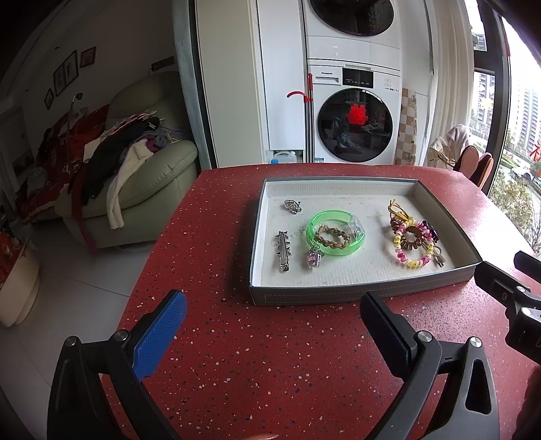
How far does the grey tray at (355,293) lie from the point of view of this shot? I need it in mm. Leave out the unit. 182
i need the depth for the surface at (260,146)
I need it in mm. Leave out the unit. 992
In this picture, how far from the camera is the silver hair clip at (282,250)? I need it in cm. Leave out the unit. 24.3
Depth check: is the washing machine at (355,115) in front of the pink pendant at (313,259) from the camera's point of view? no
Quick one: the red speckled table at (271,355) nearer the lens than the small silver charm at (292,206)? yes
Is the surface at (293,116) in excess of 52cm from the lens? yes
